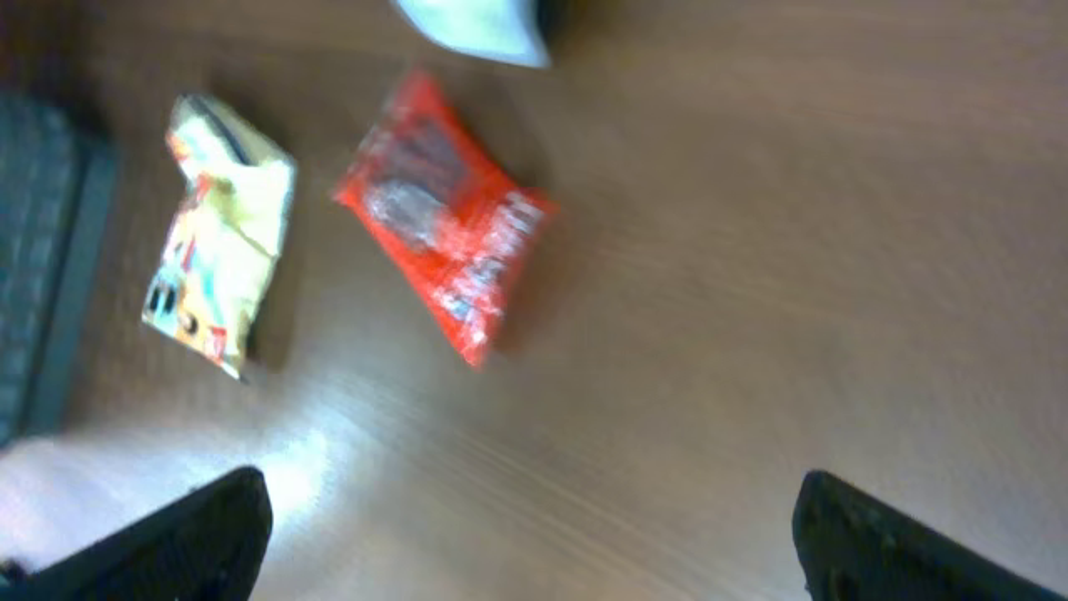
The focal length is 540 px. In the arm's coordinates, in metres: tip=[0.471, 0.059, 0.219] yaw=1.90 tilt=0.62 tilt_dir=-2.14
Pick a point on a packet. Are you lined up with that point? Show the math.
Packet: at (231, 217)
Spot straight below the gripper: (694, 377)
Error right in the picture ≈ -0.342 m
Error up in the picture ≈ 0.107 m
Picture right, in the arm's axes = (cos(yaw), sin(yaw)) = (cos(1.90), sin(1.90)) = (-0.323, 0.946)
Picture up, in the arm's axes = (-sin(yaw), cos(yaw)) = (-0.946, -0.323)
Move = error right × picture right + error up × picture up = -0.342 × (-0.323, 0.946) + 0.107 × (-0.946, -0.323) = (0.009, -0.358) m
Target = tip + move = (0.471, 0.059) + (0.009, -0.358) = (0.480, -0.299) m
Distance to move = √(0.009² + (-0.358)²) = 0.358 m
Lined up (within 0.02 m)? 0.358 ≥ 0.02, so no
